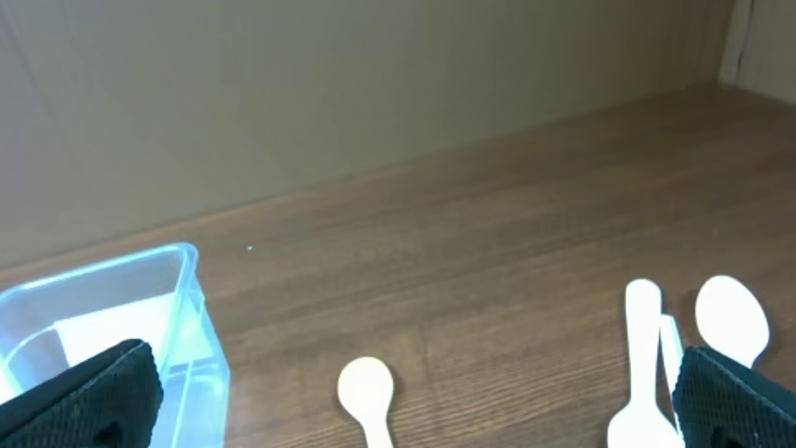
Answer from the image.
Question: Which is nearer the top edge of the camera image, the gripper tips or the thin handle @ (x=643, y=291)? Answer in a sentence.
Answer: The thin handle @ (x=643, y=291) is nearer the top of the camera image than the gripper tips.

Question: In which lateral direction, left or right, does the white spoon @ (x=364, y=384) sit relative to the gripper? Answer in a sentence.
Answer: The side of the gripper that the white spoon @ (x=364, y=384) is on is the left.

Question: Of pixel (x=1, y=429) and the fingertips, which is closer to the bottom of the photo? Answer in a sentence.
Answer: Pixel (x=1, y=429) is nearer the bottom of the photo than the fingertips.

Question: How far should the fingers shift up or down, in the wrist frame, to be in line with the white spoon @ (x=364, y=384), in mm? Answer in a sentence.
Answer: In the gripper's frame, the white spoon @ (x=364, y=384) sits relative to its pointing line, up or down, at 190 mm down.

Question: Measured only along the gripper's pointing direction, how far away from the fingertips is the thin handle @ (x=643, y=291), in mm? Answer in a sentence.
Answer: Along the tool axis, the thin handle @ (x=643, y=291) sits beyond the tool tip by 229 mm.

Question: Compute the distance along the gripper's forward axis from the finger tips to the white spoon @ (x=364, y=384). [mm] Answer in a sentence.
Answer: Along the tool axis, the white spoon @ (x=364, y=384) sits beyond the tool tip by 180 mm.

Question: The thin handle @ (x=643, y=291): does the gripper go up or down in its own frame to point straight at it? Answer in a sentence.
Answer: In gripper coordinates, pointing straight at the thin handle @ (x=643, y=291) requires the gripper to move down.

